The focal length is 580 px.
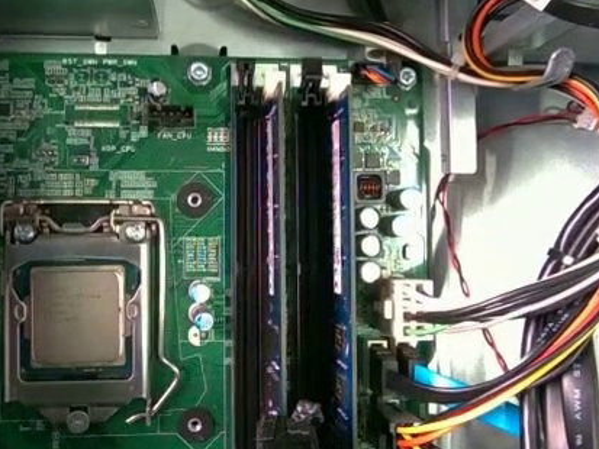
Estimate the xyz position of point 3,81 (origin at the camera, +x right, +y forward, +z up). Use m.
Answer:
(-0.099, 0.184, 0.048)

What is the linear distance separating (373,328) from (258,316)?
3.9 cm

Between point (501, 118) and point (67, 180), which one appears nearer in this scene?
point (67, 180)

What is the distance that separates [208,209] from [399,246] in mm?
67

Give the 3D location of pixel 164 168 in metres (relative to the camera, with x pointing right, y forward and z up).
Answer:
(-0.046, 0.192, 0.019)

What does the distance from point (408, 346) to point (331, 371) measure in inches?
1.02

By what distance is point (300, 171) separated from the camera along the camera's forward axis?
7.55 inches

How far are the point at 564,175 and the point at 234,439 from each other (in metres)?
0.161

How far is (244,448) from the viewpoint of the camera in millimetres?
192

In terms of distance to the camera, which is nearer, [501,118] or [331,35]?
[331,35]

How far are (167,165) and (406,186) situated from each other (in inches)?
3.29

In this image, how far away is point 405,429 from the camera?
0.174 m

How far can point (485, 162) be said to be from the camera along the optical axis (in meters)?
0.228

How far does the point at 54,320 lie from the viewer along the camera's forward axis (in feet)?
0.586

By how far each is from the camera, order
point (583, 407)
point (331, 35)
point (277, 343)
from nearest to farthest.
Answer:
point (583, 407) < point (277, 343) < point (331, 35)

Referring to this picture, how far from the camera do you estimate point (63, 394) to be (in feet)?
0.588

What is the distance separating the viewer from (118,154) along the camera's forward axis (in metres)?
0.190

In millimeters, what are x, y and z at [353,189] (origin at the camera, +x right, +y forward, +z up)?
(16, 181, 11)

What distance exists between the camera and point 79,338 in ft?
0.590

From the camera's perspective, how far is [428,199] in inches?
8.50

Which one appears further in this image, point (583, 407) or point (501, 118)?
point (501, 118)

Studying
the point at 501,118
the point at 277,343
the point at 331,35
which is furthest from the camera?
the point at 501,118
